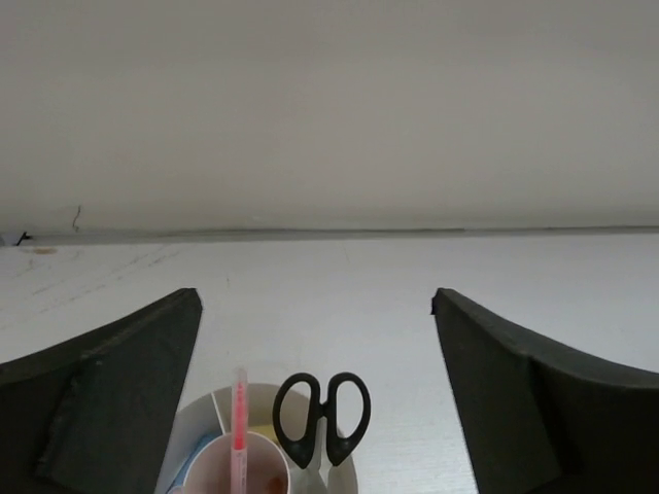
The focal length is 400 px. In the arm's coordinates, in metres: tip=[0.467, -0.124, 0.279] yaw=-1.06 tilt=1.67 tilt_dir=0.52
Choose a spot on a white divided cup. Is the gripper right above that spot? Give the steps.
White divided cup: at (348, 475)
Spot straight below the gripper: (315, 443)
Gap right in the image ≈ 0.022 m
Gap up in the image ≈ -0.014 m
Image right, in the arm's axes = (cos(yaw), sin(yaw)) = (cos(-1.06), sin(-1.06)) = (0.489, -0.872)
Image up, in the arm's axes = (-sin(yaw), cos(yaw)) = (0.872, 0.489)
Move = gap right · image right + gap up · image up = 0.022 · (0.489, -0.872) + (-0.014) · (0.872, 0.489) = (-0.001, -0.026) m
Target = tip + move = (0.467, -0.124) + (-0.001, -0.026) = (0.466, -0.150) m
Length of the move = √((-0.001)² + (-0.026)²) = 0.026 m
Lined up (within 0.02 m)? 0.026 ≥ 0.02, so no
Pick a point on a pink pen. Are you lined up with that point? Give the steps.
Pink pen: at (240, 424)
Spot straight below the gripper: (315, 443)
Gap right in the image ≈ -0.045 m
Gap up in the image ≈ 0.005 m
Image right, in the arm's axes = (cos(yaw), sin(yaw)) = (cos(-1.06), sin(-1.06)) = (0.489, -0.872)
Image up, in the arm's axes = (-sin(yaw), cos(yaw)) = (0.872, 0.489)
Move = gap right · image right + gap up · image up = -0.045 · (0.489, -0.872) + 0.005 · (0.872, 0.489) = (-0.018, 0.042) m
Target = tip + move = (0.467, -0.124) + (-0.018, 0.042) = (0.449, -0.082) m
Length of the move = √((-0.018)² + 0.042²) = 0.046 m
Lined up (within 0.02 m)? 0.046 ≥ 0.02, so no
